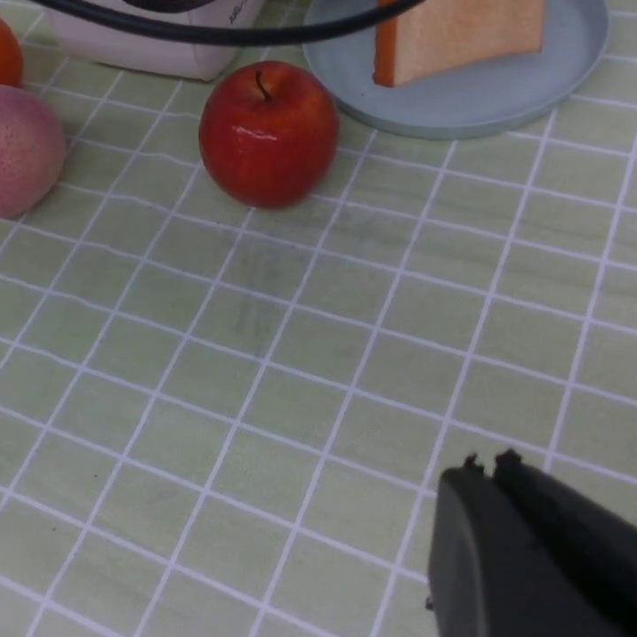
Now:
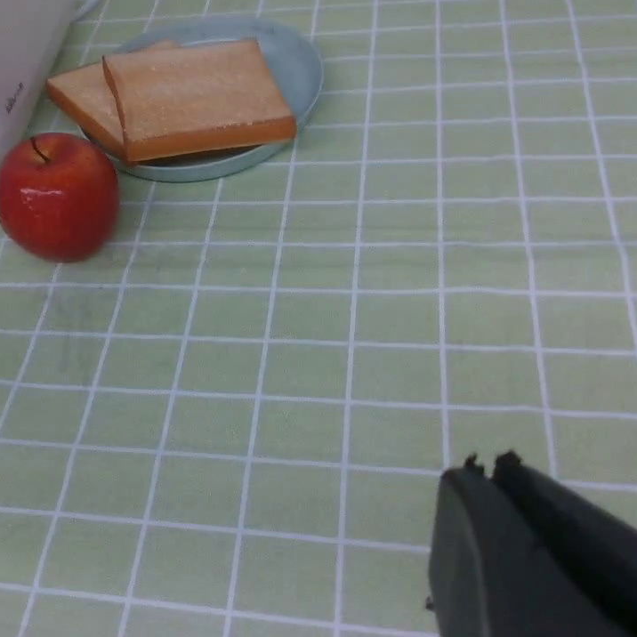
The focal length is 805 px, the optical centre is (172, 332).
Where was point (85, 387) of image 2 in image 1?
[257, 358]
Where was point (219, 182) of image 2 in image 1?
[452, 145]
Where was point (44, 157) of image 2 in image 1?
[265, 93]
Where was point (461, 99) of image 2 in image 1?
out of view
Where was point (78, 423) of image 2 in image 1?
[244, 396]
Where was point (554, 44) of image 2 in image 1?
out of view
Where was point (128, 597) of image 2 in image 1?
[264, 603]
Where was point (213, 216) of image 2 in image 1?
[437, 187]
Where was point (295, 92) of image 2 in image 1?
[565, 47]
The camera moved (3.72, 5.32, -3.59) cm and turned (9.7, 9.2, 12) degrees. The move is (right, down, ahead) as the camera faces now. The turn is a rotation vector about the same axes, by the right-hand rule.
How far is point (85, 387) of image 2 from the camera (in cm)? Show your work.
Same point in image 1: (257, 358)
Lens distortion: small
With the camera's turn undone = (257, 358) rotated by (-9.7, -9.2, -12) degrees = (146, 490)
Shift in y = 490 - 387 = 103 px
Pixels from centre = 490 - 332 = 158 px
Depth = (focal length × move down - pixels from centre × move ahead) / shift = (805 × 5.32 - 158 × (-3.59)) / 103 = (4282.6 - (-567.22)) / 103 = 4849.82 / 103 = 47.1 cm
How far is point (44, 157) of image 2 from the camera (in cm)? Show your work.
Same point in image 1: (265, 93)
Lens distortion: small
With the camera's turn undone = (265, 93) rotated by (-9.7, -9.2, -12) degrees = (99, 235)
Shift in y = 235 - 157 = 78 px
Pixels from centre = 235 - 332 = -97 px
Depth = (focal length × move down - pixels from centre × move ahead) / shift = (805 × 5.32 - (-97) × (-3.59)) / 78 = (4282.6 - 348.23) / 78 = 3934.37 / 78 = 50.4 cm
